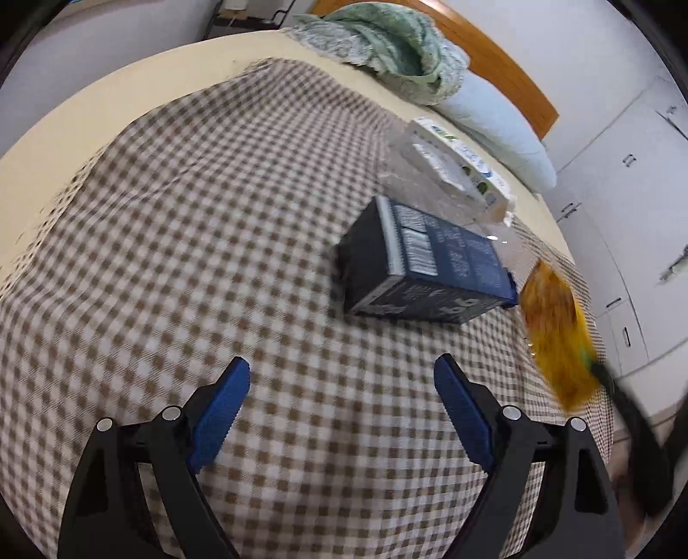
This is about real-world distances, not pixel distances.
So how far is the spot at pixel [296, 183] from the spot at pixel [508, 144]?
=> roughly 111.6 cm
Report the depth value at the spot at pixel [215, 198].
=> roughly 16.5 cm
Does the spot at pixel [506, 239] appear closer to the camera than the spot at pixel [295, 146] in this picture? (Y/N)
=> N
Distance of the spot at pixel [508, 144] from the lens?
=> roughly 83.7 cm
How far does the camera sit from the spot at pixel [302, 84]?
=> roughly 25.0 cm
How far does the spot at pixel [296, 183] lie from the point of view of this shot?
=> roughly 20.7 cm
